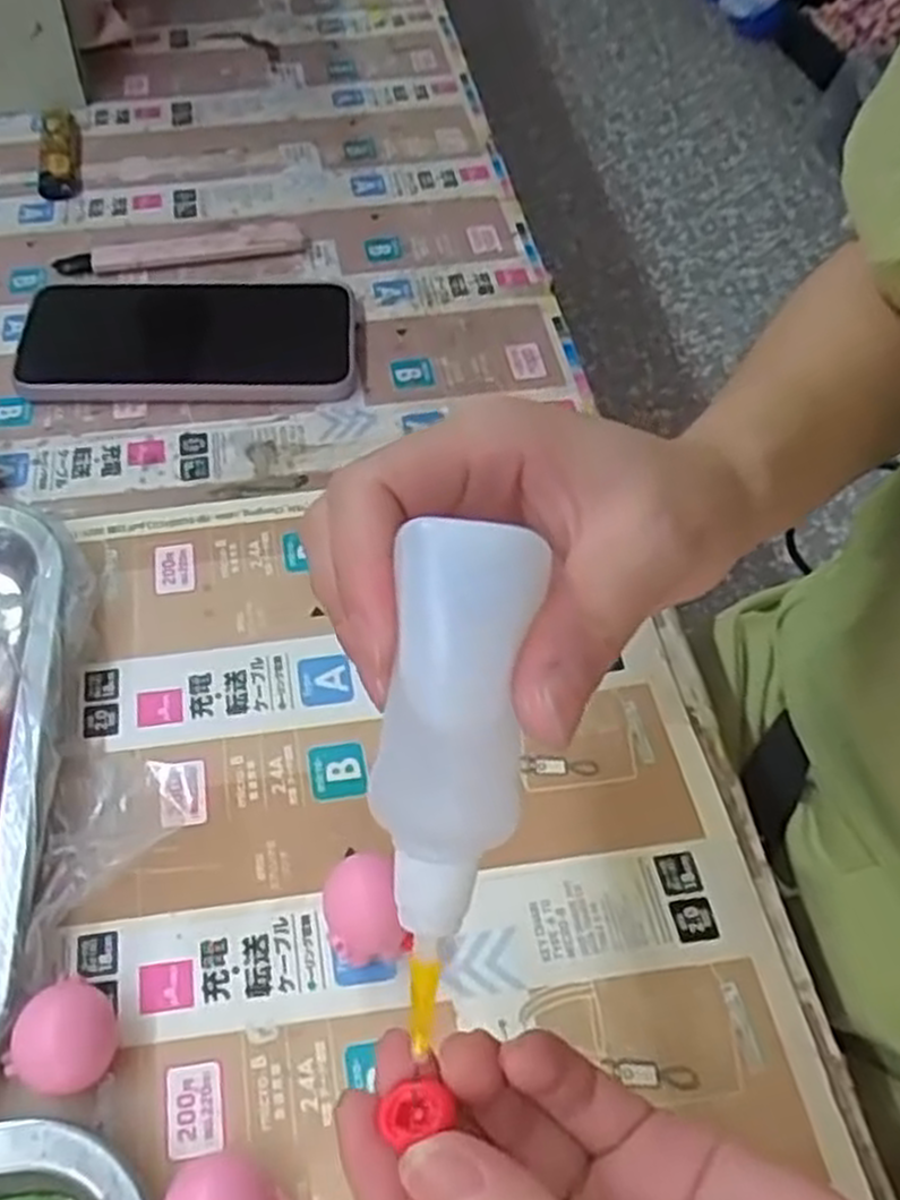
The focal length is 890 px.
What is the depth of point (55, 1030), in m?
0.253
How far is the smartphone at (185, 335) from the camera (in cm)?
43.2
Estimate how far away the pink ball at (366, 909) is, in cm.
28.1
